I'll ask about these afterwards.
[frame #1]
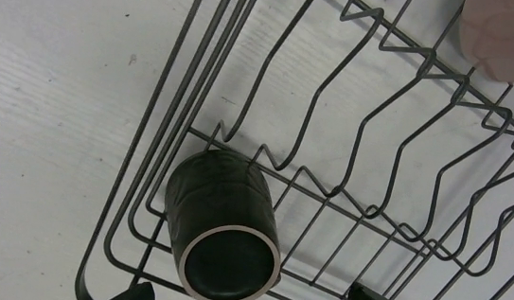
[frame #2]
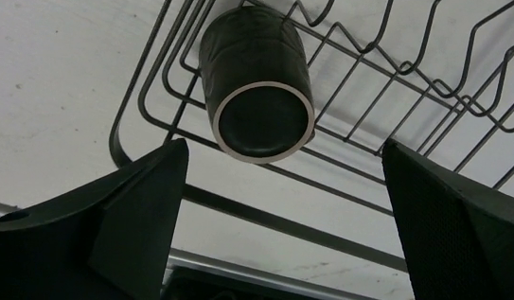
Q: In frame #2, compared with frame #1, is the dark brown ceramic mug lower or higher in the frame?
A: higher
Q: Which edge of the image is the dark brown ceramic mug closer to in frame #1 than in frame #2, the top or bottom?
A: bottom
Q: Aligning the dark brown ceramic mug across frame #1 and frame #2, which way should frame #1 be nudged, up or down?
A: up
